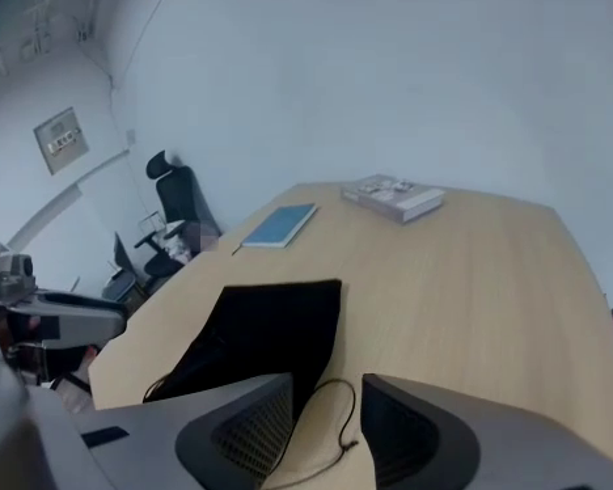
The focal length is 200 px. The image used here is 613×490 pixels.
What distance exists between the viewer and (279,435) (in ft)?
0.228

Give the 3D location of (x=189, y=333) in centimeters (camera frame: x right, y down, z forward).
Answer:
(-22.7, 15.9, 32.6)

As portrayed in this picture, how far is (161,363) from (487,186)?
95.5 cm

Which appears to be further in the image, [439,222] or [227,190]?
[227,190]

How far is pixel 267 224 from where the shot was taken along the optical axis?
0.589 m

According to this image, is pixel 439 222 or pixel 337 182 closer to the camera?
pixel 439 222

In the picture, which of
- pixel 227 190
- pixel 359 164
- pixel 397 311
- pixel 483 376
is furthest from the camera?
pixel 227 190

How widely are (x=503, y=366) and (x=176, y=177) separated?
200.4cm

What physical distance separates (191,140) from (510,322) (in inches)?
67.87

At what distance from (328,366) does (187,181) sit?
1719 mm

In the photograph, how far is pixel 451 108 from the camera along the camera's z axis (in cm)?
44.2

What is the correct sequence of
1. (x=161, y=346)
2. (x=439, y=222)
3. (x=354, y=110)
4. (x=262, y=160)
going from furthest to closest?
(x=262, y=160) → (x=354, y=110) → (x=439, y=222) → (x=161, y=346)

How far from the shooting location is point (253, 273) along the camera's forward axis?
0.424m

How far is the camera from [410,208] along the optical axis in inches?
16.51

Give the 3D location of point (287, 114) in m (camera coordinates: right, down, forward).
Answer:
(-0.088, -0.544, 0.771)

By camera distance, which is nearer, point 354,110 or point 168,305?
point 168,305

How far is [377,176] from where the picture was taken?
0.648 meters

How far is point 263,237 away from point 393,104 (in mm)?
576

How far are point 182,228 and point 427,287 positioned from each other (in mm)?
1530

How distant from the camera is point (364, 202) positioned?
21.11 inches

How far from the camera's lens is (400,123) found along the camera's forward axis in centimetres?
56.0

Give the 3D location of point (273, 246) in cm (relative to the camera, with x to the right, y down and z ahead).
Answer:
(-8.2, 0.4, 48.8)

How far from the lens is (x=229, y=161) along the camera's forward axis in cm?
114.4
